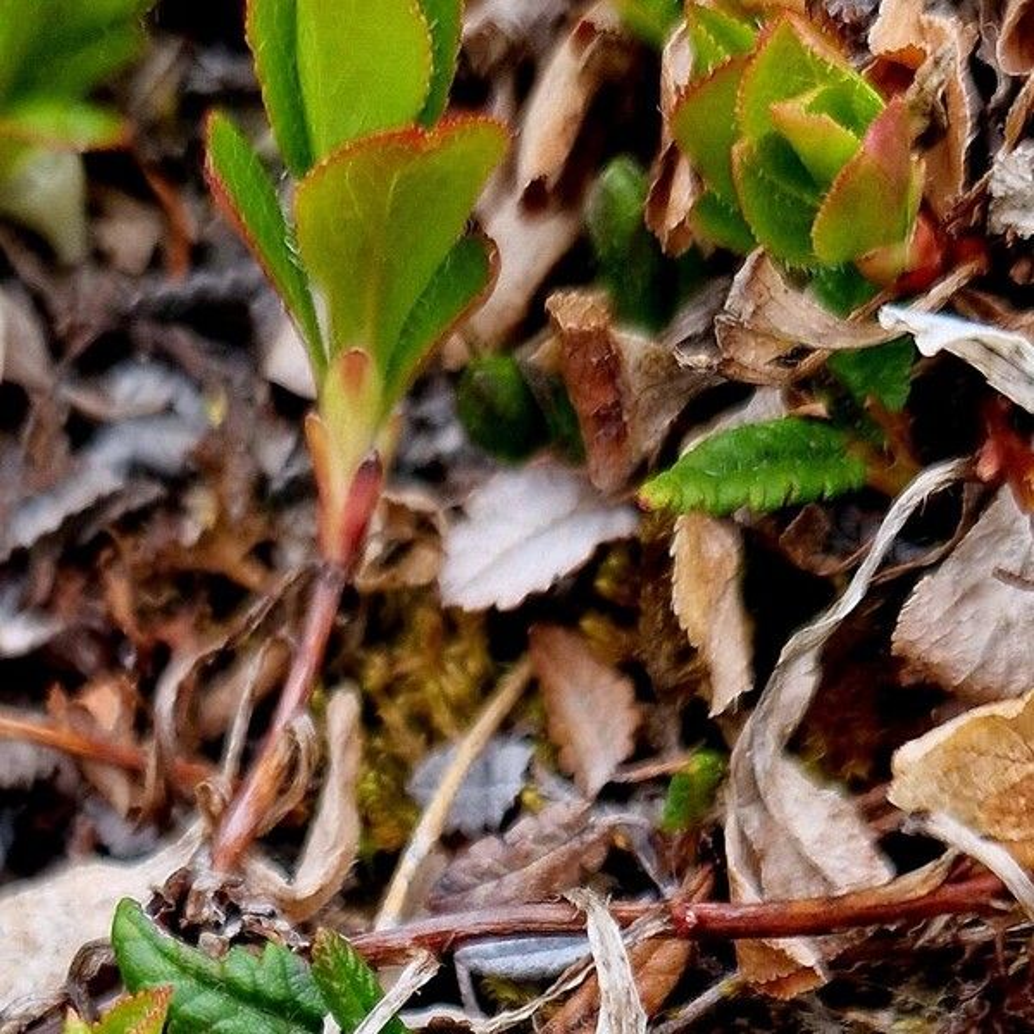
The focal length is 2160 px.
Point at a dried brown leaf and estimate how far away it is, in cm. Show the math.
Location: (976, 610)
Edges: (952, 690), (1010, 492)
Span in pixels = sqrt((1010 - 952)^2 + (690 - 492)^2) = 206 px
Actual span: about 1.3 cm
Depth = focal length * actual span / span in pixels = 2160 * 1.3 / 206 = 13.6 cm
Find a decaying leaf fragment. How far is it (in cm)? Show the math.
Location: (793, 803)
Edges: (762, 984), (933, 467)
Span in pixels = sqrt((933 - 762)^2 + (984 - 467)^2) = 545 px
Actual span: about 3.4 cm
Depth = focal length * actual span / span in pixels = 2160 * 3.4 / 545 = 13.5 cm
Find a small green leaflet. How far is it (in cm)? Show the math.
Location: (261, 223)
Edges: (212, 116), (323, 367)
Span in pixels = sqrt((323 - 212)^2 + (367 - 116)^2) = 274 px
Actual span: about 1.8 cm
Depth = focal length * actual span / span in pixels = 2160 * 1.8 / 274 = 14.2 cm
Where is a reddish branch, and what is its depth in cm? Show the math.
Location: (688, 921)
Edges: (352, 941), (998, 895)
Span in pixels = sqrt((998 - 352)^2 + (941 - 895)^2) = 648 px
Actual span: about 3.9 cm
Depth = focal length * actual span / span in pixels = 2160 * 3.9 / 648 = 13.0 cm
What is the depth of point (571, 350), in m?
0.147
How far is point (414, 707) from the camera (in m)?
0.154
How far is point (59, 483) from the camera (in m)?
0.166
